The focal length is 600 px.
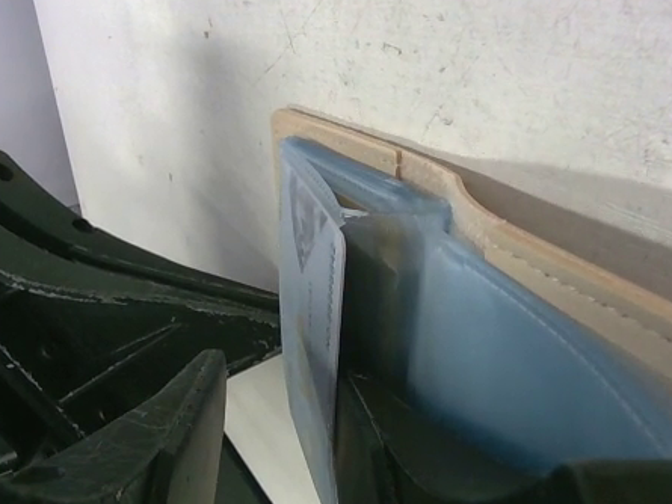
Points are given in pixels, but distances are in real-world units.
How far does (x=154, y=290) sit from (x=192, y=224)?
0.101 meters

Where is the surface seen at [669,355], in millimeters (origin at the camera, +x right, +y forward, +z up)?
(50, 92, -16)

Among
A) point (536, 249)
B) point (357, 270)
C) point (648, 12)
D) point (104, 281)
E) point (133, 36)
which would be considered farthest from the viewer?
point (133, 36)

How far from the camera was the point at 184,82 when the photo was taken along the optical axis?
24.2cm

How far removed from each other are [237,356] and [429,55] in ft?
0.377

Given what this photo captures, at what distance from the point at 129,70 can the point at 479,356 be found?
0.268m

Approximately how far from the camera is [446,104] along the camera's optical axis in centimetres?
12.0

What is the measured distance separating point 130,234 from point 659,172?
380 millimetres

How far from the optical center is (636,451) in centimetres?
8.7

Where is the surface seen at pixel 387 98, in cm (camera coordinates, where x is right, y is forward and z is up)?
(1.1, 13.5, 3.4)

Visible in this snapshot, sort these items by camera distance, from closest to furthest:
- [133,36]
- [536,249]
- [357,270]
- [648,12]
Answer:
[648,12]
[536,249]
[357,270]
[133,36]

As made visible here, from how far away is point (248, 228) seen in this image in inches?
8.76

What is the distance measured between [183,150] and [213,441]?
6.84 inches

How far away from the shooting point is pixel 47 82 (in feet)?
1.979

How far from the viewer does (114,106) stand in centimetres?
35.8

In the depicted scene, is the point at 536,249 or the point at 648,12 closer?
the point at 648,12

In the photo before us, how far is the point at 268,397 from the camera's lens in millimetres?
252

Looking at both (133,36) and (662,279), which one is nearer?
(662,279)

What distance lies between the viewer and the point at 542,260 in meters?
0.108

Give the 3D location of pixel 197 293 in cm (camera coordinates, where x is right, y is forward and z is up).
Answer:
(-4.5, 19.0, -1.4)

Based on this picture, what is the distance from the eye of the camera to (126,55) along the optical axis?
0.305m

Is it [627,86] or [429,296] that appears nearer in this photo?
[627,86]

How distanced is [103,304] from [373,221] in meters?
0.104
